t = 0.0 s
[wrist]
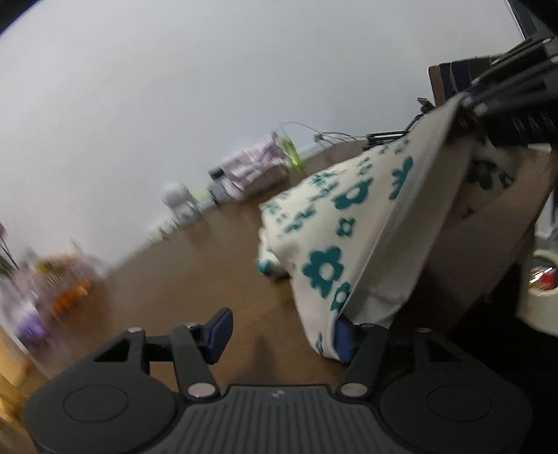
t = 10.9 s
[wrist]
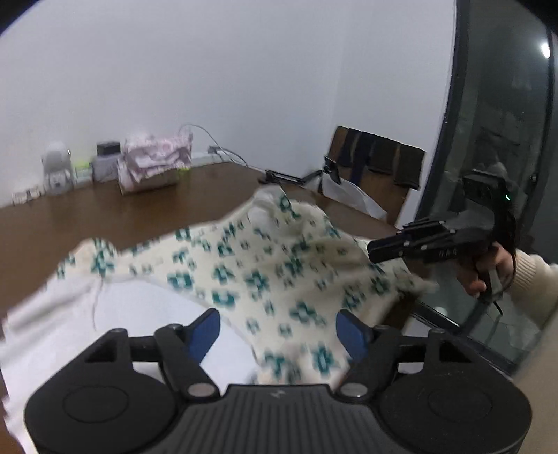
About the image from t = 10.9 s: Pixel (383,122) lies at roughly 1166 millimetres from the camera.
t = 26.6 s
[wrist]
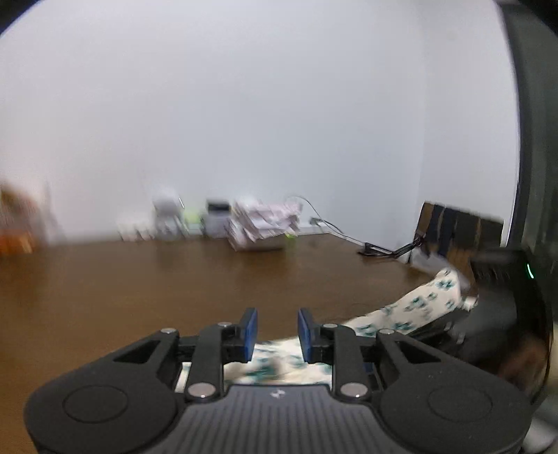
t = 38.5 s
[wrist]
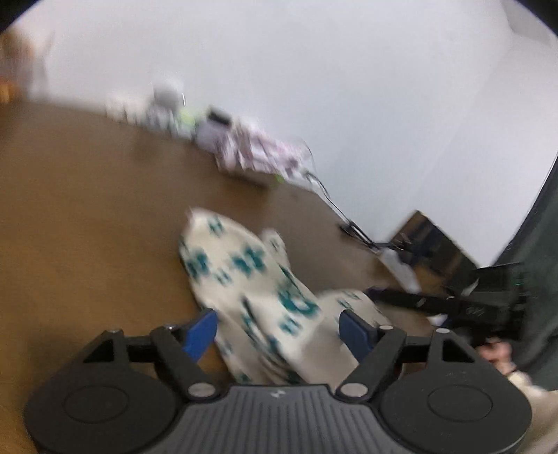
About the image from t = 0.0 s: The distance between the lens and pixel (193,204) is 792 millimetres.
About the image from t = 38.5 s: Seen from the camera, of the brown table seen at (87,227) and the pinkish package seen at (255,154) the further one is the pinkish package.
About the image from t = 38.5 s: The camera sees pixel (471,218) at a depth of 1097 millimetres.
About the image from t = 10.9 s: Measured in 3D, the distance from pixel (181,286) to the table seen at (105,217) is 272 millimetres.
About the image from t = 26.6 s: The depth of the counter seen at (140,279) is 416 millimetres.
